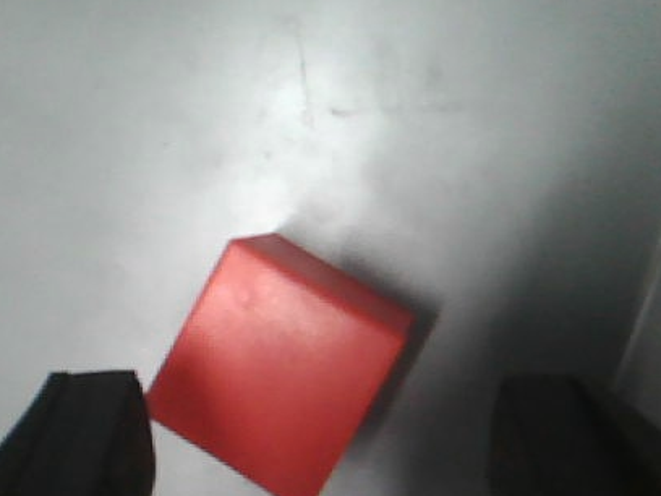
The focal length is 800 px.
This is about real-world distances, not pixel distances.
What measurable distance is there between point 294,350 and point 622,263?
0.236 feet

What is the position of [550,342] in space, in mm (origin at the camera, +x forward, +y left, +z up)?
(166, -45, -19)

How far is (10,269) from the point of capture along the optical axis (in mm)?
180

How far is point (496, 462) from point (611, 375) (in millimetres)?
61

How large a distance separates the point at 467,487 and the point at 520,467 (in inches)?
2.95

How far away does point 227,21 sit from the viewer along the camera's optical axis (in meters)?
0.167

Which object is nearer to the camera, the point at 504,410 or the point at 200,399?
the point at 504,410

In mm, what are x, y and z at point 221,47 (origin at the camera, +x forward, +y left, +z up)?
(168, 23, 42)

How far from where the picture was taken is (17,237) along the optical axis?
179 mm

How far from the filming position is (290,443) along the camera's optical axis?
13.4cm

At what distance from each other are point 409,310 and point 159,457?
0.218ft

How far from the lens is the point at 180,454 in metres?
0.183

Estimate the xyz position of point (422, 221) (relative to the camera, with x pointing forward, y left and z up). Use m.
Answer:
(0.168, -0.019, 0.006)

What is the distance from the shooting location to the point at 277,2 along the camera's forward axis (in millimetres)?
165

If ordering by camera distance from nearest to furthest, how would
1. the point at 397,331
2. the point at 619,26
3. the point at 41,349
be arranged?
1. the point at 397,331
2. the point at 619,26
3. the point at 41,349

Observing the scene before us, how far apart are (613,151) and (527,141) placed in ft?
0.055

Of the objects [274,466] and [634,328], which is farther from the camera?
[634,328]

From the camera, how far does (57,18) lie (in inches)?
6.77

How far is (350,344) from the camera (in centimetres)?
13.2

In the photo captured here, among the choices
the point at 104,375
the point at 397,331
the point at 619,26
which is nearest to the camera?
the point at 104,375

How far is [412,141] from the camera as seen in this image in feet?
0.542

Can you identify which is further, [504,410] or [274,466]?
[274,466]

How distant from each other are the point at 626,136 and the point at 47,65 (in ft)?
0.402
